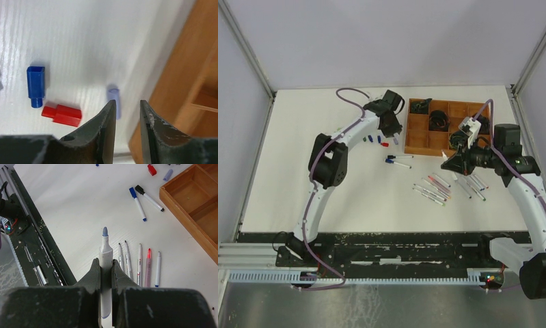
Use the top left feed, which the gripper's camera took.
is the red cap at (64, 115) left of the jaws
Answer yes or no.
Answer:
Yes
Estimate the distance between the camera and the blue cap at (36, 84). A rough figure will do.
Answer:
Roughly 5 inches
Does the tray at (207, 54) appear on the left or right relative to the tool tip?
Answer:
Right
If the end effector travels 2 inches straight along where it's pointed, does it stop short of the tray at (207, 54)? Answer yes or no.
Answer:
No
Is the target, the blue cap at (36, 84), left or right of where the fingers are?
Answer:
Left
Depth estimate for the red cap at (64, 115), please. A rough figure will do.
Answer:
Roughly 6 inches
